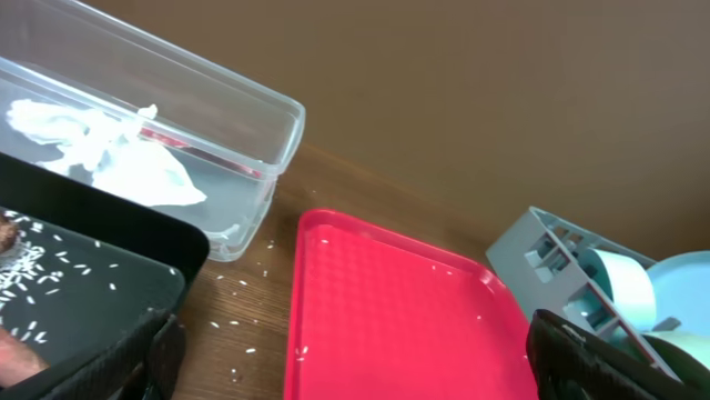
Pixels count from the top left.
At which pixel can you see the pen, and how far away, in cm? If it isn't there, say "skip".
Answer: skip
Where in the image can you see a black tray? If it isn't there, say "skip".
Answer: (111, 280)
